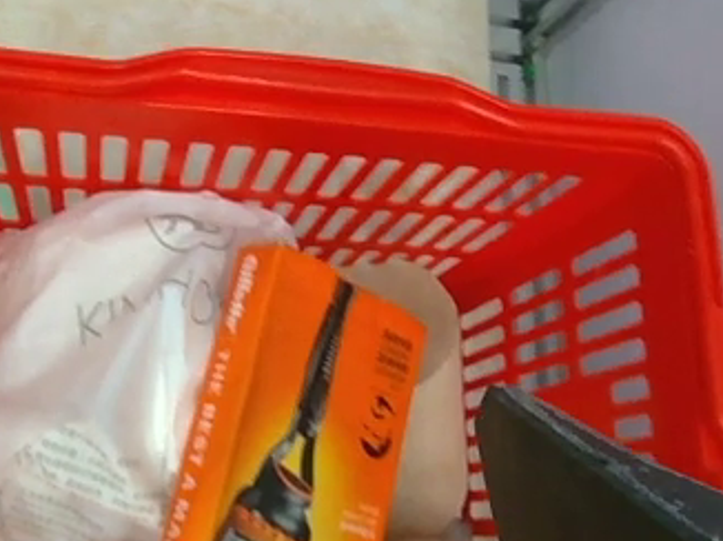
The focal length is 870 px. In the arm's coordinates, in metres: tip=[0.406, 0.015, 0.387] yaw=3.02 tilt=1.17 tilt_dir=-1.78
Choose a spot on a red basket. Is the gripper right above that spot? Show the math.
Red basket: at (287, 111)
Going straight down, the gripper lands at: (125, 475)
Error right in the picture ≈ 0.048 m
Error up in the picture ≈ 0.126 m
Picture right, in the arm's axes = (cos(yaw), sin(yaw)) = (cos(3.02), sin(3.02)) = (-0.993, 0.121)
Picture up, in the arm's axes = (-sin(yaw), cos(yaw)) = (-0.121, -0.993)
Move = error right × picture right + error up × picture up = 0.048 × (-0.993, 0.121) + 0.126 × (-0.121, -0.993) = (-0.063, -0.119) m
Target = tip + move = (0.406, 0.015) + (-0.063, -0.119) = (0.343, -0.104) m
Length of the move = √((-0.063)² + (-0.119)²) = 0.135 m
Lined up (within 0.02 m)? 0.135 ≥ 0.02, so no
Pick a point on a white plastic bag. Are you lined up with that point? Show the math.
White plastic bag: at (87, 366)
Going straight down, the gripper lands at: (125, 475)
Error right in the picture ≈ -0.016 m
Error up in the picture ≈ 0.039 m
Picture right, in the arm's axes = (cos(yaw), sin(yaw)) = (cos(3.02), sin(3.02)) = (-0.993, 0.121)
Picture up, in the arm's axes = (-sin(yaw), cos(yaw)) = (-0.121, -0.993)
Move = error right × picture right + error up × picture up = -0.016 × (-0.993, 0.121) + 0.039 × (-0.121, -0.993) = (0.011, -0.041) m
Target = tip + move = (0.406, 0.015) + (0.011, -0.041) = (0.417, -0.026) m
Length of the move = √(0.011² + (-0.041)²) = 0.042 m
Lined up (within 0.02 m)? 0.042 ≥ 0.02, so no
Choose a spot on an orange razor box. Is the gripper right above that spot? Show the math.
Orange razor box: at (276, 499)
Going straight down, the gripper lands at: (125, 475)
Error right in the picture ≈ 0.053 m
Error up in the picture ≈ -0.008 m
Picture right, in the arm's axes = (cos(yaw), sin(yaw)) = (cos(3.02), sin(3.02)) = (-0.993, 0.121)
Picture up, in the arm's axes = (-sin(yaw), cos(yaw)) = (-0.121, -0.993)
Move = error right × picture right + error up × picture up = 0.053 × (-0.993, 0.121) + (-0.008) × (-0.121, -0.993) = (-0.052, 0.014) m
Target = tip + move = (0.406, 0.015) + (-0.052, 0.014) = (0.354, 0.029) m
Length of the move = √((-0.052)² + 0.014²) = 0.054 m
Lined up (within 0.02 m)? 0.054 ≥ 0.02, so no
